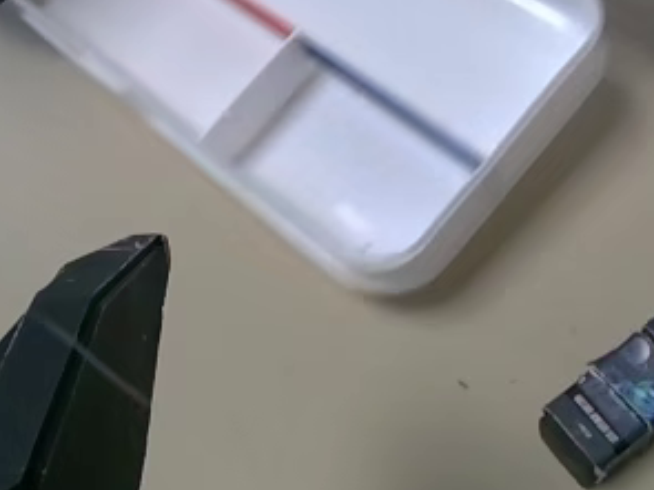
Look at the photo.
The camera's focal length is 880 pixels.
Give me the range from the camera to pixel column 289, row 116. I need it in inches. Digits only.
9.2
As seen in the photo, which lies farther from the camera: pixel column 599, row 473 or pixel column 581, row 178?
pixel column 581, row 178
Which one is less deep in the scene, pixel column 546, row 409 or pixel column 54, row 349?
pixel column 54, row 349
Estimate depth: pixel column 420, row 402. I need it in inches. Digits only.
7.7
So is pixel column 298, row 473 further from the camera than 4 inches, would you say? Write 1 for yes and 0 for no.
1
